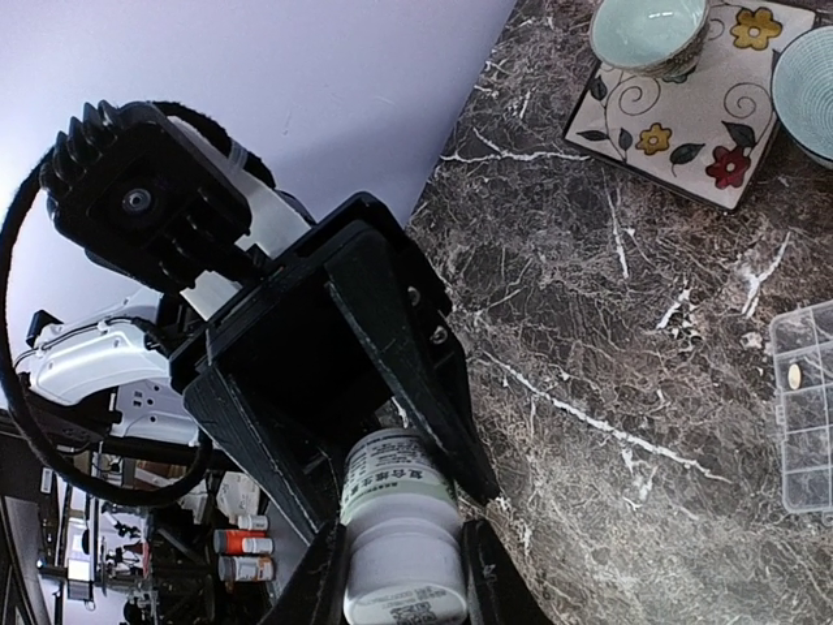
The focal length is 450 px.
If air were blown at the flowered placemat at 695,130 from the photo's middle outward, which way would the flowered placemat at 695,130 be pushed, right or left?
A: right
B: left
A
Which half of the photo could you skip when looking for the part of the flowered placemat at 695,130, right or left?
A: right
B: left
B
